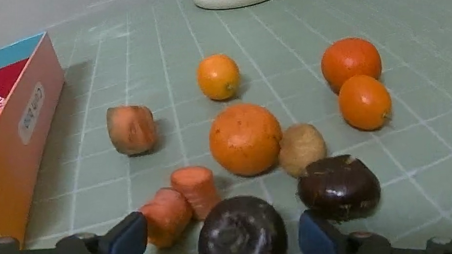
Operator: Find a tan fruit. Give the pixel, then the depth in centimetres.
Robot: x=302, y=147, 17.8 centimetres
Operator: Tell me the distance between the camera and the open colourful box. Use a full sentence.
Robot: The open colourful box appears at a camera distance of 18.7 centimetres.
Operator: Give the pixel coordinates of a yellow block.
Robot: I can't spot any yellow block.
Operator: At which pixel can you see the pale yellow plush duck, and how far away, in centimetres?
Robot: I can't spot any pale yellow plush duck.
